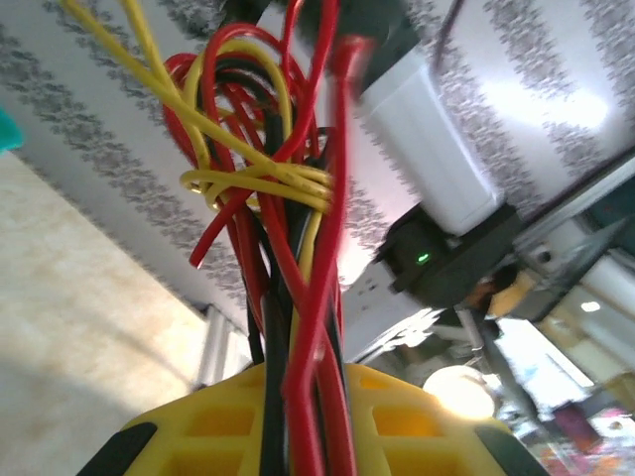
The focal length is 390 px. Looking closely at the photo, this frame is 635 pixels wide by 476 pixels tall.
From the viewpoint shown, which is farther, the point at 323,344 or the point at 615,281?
the point at 615,281

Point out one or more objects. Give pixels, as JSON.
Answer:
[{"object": "cables", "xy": [273, 228]}, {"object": "yellow wrap", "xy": [263, 187]}]

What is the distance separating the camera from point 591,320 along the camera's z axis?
3635mm

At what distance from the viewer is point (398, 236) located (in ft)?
1.364

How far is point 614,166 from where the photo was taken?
740mm

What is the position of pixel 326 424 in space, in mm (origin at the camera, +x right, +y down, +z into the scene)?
(3, 30, 64)

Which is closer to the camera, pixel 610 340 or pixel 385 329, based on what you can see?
pixel 385 329

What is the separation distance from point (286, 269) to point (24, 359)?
0.431 metres

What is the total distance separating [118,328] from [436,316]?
1.949ft

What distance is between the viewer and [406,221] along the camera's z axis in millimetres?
419

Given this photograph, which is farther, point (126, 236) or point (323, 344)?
point (126, 236)

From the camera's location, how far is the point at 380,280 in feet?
1.347

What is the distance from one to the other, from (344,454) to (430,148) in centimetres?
28.2

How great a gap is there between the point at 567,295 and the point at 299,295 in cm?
67.0

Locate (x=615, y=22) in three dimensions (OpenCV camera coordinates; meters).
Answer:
(0.517, -0.372, 0.657)

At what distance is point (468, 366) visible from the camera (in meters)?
0.723

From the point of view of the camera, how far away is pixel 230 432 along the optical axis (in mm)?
73

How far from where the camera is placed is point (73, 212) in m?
0.605
